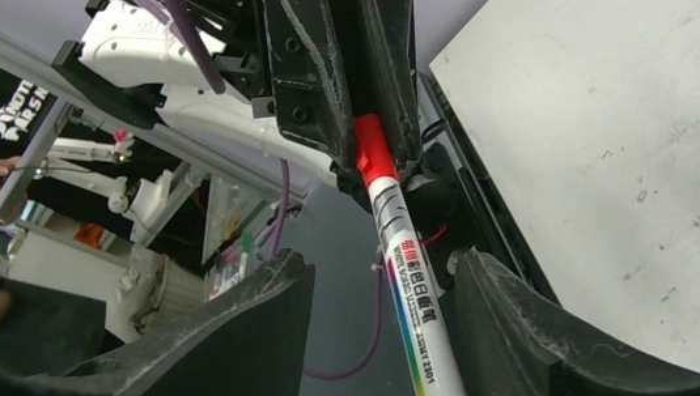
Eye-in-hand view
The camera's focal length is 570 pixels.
| depth reading for the spot at pixel x=534, y=116 | 602 mm |
| the spot at pixel x=589, y=60 ↔ the spot at pixel x=534, y=116 distance | 80 mm |
| the spot at pixel x=270, y=26 to the spot at pixel x=546, y=167 dist | 391 mm |
| estimated 3D distance, the spot at pixel x=411, y=13 to the spot at pixel x=630, y=373 | 186 mm |
| camera proximity the spot at pixel x=546, y=167 vs the spot at pixel x=630, y=373 | the spot at pixel x=630, y=373 |
| camera-to-spot at pixel x=589, y=60 distance | 571 mm |
